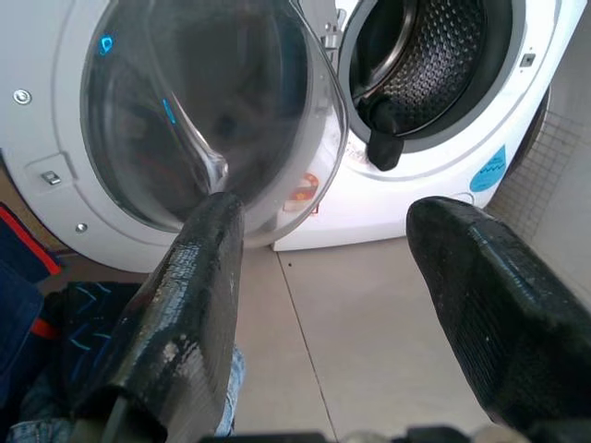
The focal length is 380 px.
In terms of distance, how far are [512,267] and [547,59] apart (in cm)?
79.0

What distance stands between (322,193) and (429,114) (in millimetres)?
416

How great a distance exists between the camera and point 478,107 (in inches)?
28.11

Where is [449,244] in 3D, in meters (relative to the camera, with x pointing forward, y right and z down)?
(0.079, 0.032, 0.006)

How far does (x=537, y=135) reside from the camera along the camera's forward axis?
2.665ft

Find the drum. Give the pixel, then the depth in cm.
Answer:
(428, 69), 74.2 cm

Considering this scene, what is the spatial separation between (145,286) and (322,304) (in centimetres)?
73.4

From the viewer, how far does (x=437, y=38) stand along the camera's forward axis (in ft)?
2.33

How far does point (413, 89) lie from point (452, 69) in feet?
0.26

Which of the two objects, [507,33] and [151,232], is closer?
[151,232]

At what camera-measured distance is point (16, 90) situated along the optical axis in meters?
0.29

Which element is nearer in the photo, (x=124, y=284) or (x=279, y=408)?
(x=124, y=284)

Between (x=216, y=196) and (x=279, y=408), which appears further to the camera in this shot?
(x=279, y=408)

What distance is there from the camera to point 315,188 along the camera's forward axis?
0.47 m

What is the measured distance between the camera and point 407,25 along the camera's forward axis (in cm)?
73.3

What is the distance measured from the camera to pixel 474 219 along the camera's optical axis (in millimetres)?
75

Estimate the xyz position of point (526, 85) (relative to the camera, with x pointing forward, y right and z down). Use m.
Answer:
(0.699, 0.435, -0.241)

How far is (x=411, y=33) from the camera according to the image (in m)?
0.74
